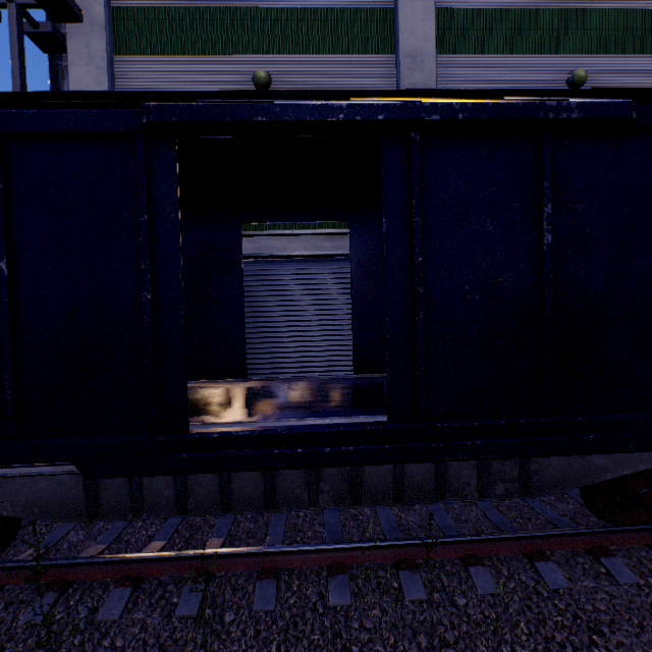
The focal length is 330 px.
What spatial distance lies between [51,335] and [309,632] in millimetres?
3731

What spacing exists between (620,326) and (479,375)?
1582mm

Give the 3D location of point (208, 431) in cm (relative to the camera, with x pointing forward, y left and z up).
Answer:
(335, 121, -108)

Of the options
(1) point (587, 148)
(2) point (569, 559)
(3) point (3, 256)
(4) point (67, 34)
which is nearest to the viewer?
(3) point (3, 256)

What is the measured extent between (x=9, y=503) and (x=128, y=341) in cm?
215

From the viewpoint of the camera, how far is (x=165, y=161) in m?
3.18

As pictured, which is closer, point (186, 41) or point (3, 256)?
point (3, 256)

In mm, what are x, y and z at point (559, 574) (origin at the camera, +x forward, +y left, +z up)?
(3475, -2492, -2644)

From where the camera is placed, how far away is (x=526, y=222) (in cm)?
334

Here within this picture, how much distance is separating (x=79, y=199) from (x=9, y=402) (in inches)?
81.9

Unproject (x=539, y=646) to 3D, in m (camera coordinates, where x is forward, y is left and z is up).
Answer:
(2.86, -1.87, -2.81)

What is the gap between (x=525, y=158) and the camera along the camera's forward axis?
3.32m

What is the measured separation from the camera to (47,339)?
10.5ft

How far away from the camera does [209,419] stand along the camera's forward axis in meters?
3.76

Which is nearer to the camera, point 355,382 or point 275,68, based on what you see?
point 355,382

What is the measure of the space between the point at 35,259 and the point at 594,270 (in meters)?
5.60

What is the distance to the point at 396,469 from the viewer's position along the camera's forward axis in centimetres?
348

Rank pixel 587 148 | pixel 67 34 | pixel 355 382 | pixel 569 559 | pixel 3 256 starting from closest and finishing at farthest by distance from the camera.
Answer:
1. pixel 3 256
2. pixel 587 148
3. pixel 569 559
4. pixel 355 382
5. pixel 67 34

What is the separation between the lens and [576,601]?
323 cm

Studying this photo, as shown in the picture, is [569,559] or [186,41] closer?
[569,559]

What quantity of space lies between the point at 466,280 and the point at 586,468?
2.51m

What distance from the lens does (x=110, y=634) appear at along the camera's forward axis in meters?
3.04

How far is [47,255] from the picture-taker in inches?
125
